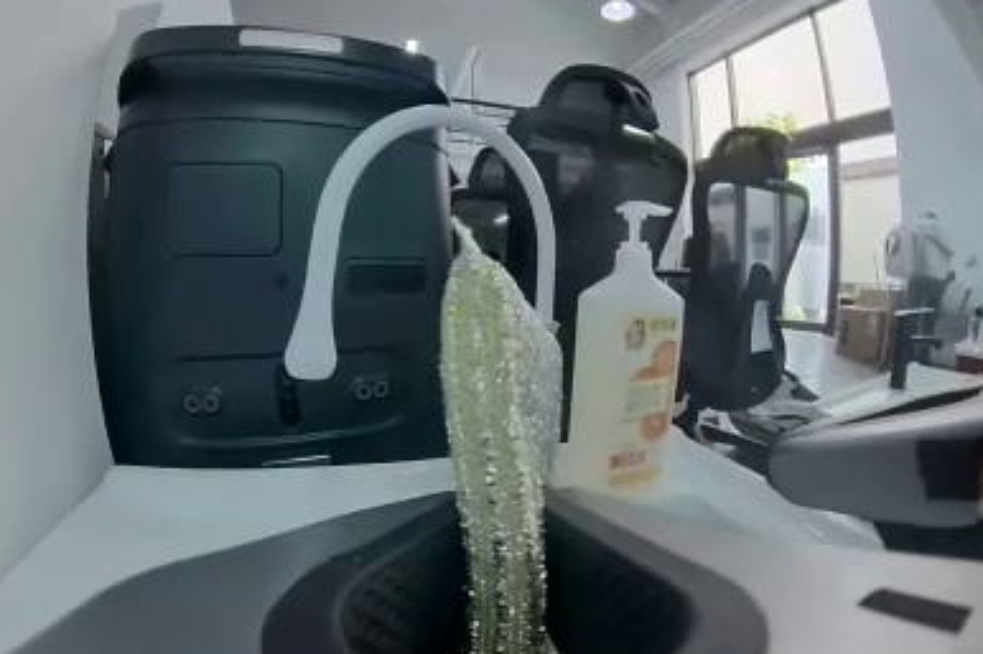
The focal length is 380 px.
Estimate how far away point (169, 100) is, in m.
0.373
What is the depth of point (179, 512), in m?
0.277
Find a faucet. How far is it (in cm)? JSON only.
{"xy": [311, 349], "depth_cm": 20.0}
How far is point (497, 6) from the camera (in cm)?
490.5
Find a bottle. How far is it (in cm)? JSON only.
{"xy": [627, 321], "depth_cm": 34.3}
